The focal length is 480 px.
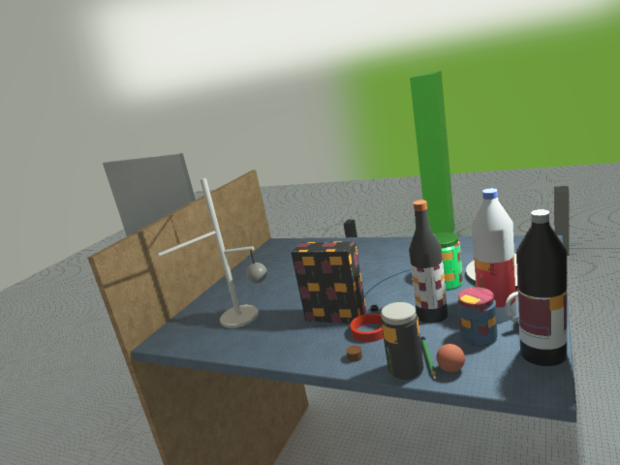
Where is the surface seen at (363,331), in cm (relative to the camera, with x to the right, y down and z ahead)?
(12.9, 23.8, 115.0)

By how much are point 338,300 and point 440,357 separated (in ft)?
1.072

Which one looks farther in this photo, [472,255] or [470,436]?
[470,436]

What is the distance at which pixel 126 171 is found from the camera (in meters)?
2.567

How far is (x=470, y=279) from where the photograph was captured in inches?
52.97

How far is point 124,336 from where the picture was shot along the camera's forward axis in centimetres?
129.6

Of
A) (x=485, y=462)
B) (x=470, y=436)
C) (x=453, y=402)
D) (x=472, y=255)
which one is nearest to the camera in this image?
(x=453, y=402)

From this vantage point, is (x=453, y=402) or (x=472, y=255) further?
(x=472, y=255)

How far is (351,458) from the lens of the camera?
193.4 cm

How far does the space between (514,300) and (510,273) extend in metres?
0.079

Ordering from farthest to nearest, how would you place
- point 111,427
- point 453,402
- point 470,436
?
point 111,427 → point 470,436 → point 453,402

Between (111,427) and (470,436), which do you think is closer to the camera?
(470,436)

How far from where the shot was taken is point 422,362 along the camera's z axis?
1005 millimetres

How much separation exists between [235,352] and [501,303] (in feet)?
2.147

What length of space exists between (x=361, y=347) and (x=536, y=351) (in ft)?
1.232

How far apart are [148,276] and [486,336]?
918mm

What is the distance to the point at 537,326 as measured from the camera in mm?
933

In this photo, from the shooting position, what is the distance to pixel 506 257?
3.516 ft

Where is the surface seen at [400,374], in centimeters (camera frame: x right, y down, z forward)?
(18.7, 29.3, 98.9)

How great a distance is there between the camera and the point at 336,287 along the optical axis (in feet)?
3.985

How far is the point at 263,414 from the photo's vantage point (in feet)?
6.278

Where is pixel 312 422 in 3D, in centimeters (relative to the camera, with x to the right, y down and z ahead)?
(1.1, 86.1, 216.6)

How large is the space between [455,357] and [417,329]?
0.095 meters
